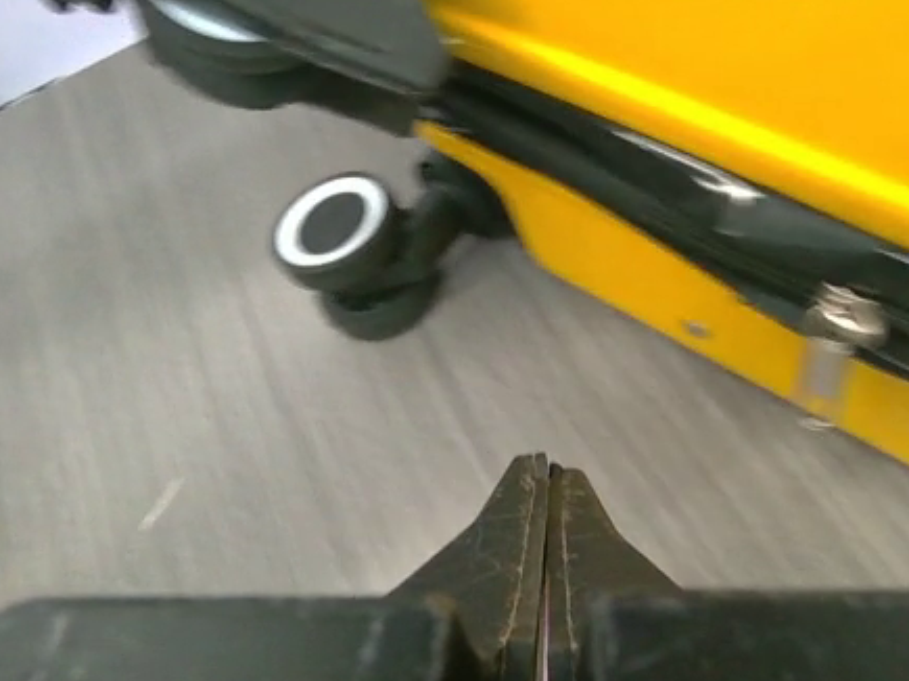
Query: Along the horizontal axis of the image, is the luggage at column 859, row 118 left or right of the wheel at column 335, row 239?
Result: right
Query: Looking at the luggage, would the wheel have to come closer to the camera or go farther from it to end up there?
Result: closer
Query: Would the robot find the wheel too wide for its fingers, which open to 3 cm? Answer yes or no.
Result: yes
